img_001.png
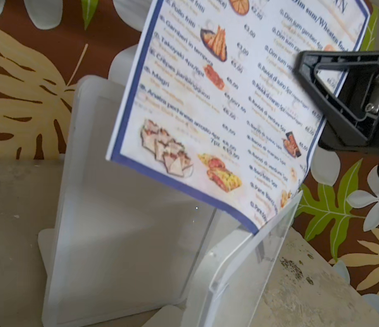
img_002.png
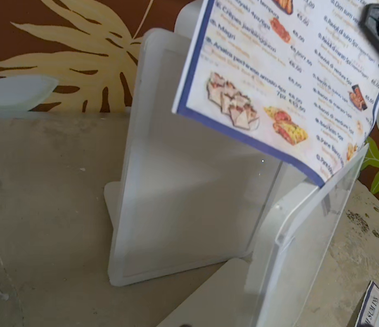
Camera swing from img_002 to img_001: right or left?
Right
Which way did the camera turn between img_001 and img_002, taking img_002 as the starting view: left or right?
Right
